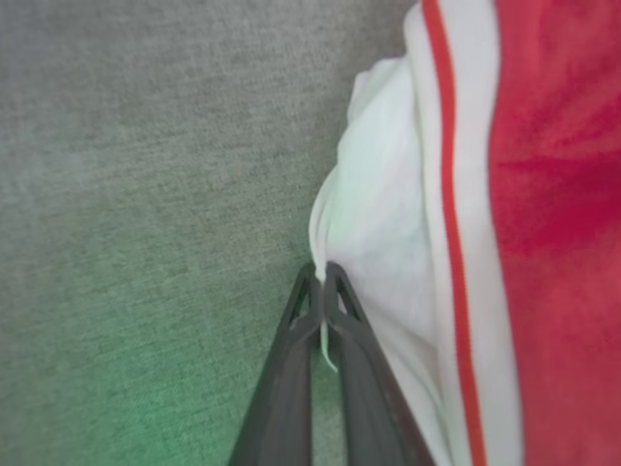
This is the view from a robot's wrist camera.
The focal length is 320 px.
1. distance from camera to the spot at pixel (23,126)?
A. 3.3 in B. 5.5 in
A
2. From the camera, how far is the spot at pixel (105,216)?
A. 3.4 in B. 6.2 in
A
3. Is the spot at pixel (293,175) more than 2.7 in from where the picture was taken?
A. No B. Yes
B
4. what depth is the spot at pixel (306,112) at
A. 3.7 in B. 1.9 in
A
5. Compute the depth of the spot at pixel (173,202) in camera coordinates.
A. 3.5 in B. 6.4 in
A
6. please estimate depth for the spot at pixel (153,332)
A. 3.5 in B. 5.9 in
A
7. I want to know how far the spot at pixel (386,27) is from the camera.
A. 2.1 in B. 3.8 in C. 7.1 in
B
